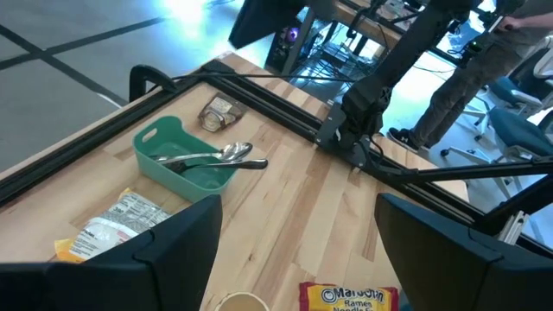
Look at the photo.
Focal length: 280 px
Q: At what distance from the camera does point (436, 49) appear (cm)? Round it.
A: 166cm.
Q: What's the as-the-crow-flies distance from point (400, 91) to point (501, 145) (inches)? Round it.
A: 48in.
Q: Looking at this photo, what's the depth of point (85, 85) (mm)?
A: 1695mm.
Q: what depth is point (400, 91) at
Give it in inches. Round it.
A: 123in.
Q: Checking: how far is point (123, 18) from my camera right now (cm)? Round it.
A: 234cm.
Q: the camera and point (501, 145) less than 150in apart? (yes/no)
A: Yes.
